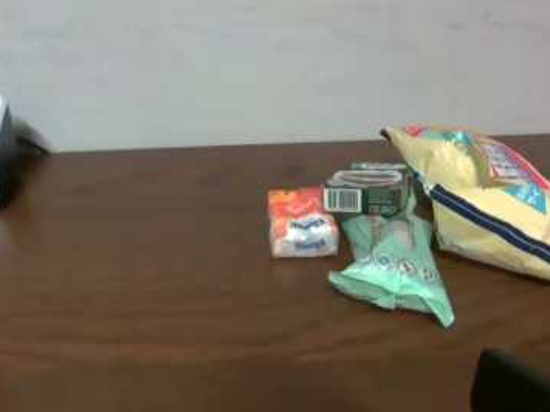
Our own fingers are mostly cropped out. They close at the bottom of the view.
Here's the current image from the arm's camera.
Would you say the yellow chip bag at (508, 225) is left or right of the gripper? Easy: right.
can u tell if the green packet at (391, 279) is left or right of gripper Right, no doubt.
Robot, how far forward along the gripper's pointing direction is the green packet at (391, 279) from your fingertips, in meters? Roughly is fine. About 0.22 m.
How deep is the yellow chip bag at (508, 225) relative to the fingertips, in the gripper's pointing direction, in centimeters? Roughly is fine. That'd be 25 cm.
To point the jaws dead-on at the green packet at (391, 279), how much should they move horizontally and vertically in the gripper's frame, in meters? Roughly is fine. It's 0.13 m right and 0.10 m down.
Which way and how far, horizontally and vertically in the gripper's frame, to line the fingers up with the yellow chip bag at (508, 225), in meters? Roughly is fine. Move 0.21 m right and 0.07 m down.
